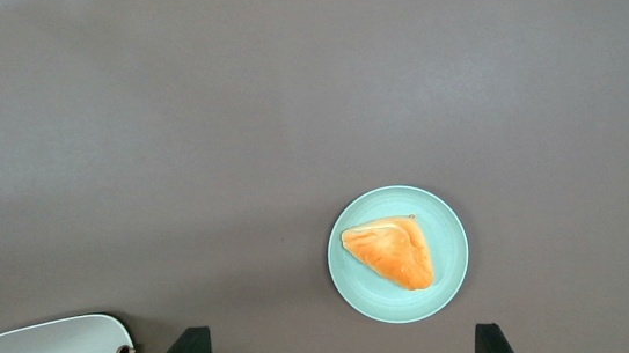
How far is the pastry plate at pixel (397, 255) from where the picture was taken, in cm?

Approx. 61.3cm

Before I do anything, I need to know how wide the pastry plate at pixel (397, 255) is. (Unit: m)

Approx. 0.198m

